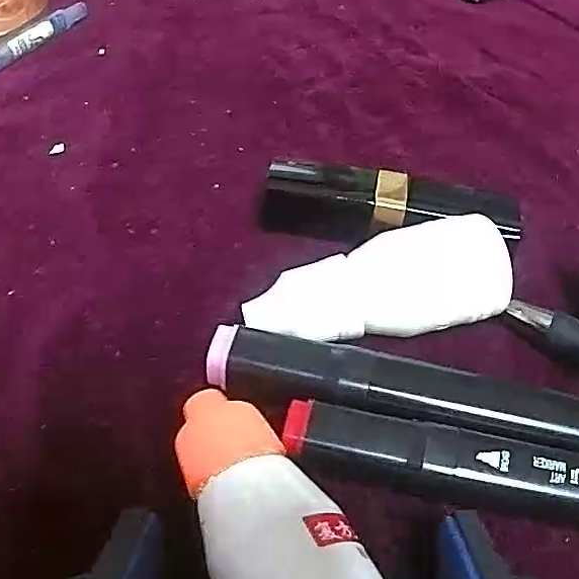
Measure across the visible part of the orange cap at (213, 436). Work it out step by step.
True size ~ 1.8 cm
Edge pixels: (176, 454), (260, 414)
Size in pixels = sqrt((260 - 176)**2 + (454 - 414)**2) = 93 px
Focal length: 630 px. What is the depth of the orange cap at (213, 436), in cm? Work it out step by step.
Depth = focal length * true size / size in pixels = 630 * 1.8 / 93 = 12.2 cm
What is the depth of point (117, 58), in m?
0.233
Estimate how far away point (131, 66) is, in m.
0.229
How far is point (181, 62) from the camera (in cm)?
23.2
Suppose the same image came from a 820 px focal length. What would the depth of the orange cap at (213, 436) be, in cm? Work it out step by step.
Depth = focal length * true size / size in pixels = 820 * 1.8 / 93 = 15.9 cm
